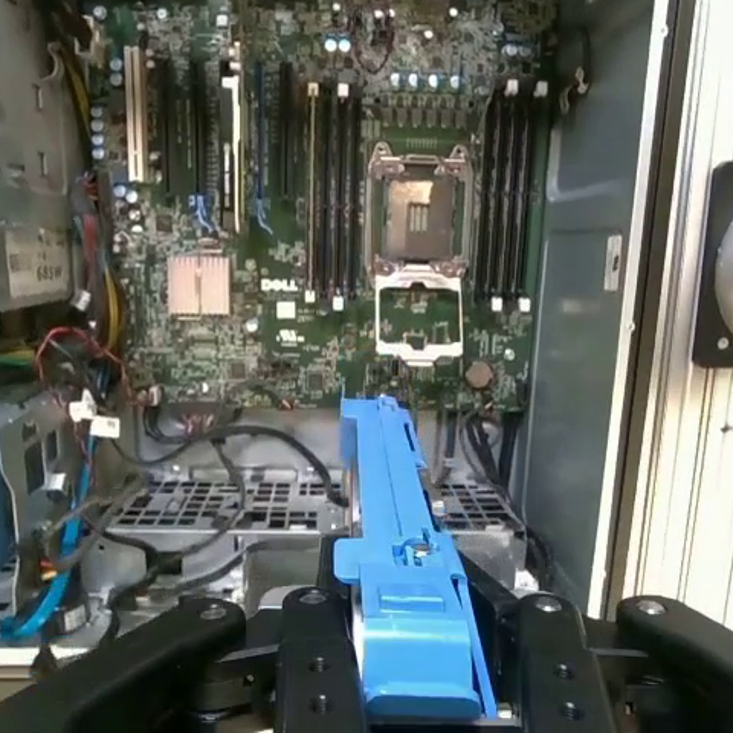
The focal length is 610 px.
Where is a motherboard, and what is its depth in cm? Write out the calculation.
Location: (315, 200)
Endpoints: (112, 204), (541, 204)
Size in the image = 541 - 112 = 429 px
Physical size ≈ 30.9 cm
Depth = focal length × physical size / size in the image = 610 × 30.9 / 429 = 43.9 cm
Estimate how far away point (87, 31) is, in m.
0.366
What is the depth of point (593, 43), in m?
0.371
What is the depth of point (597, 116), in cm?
36.6
